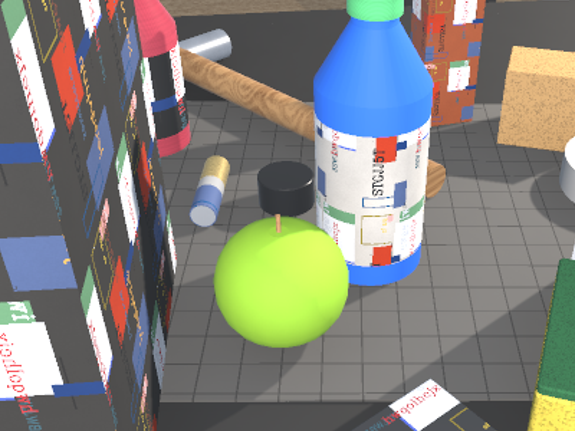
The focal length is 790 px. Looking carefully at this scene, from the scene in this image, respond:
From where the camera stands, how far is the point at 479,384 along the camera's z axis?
0.409 metres

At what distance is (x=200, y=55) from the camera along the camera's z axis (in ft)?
2.438

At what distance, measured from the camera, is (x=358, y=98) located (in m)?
0.416

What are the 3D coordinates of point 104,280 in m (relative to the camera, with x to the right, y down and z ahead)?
(-0.069, 0.025, 0.307)

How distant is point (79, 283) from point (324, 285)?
0.530 ft

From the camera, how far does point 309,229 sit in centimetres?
42.2

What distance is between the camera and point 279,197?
539 millimetres

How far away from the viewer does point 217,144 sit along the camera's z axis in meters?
0.637

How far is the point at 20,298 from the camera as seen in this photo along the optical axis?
0.269m

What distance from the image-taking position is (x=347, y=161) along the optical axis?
43.8cm

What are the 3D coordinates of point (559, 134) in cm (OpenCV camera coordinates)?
(21.3, -6.4, 60.2)

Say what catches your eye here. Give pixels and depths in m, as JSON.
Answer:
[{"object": "box", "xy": [549, 96], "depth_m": 0.589}, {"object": "battery", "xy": [210, 191], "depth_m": 0.546}, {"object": "bottle", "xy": [373, 137], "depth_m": 0.425}]
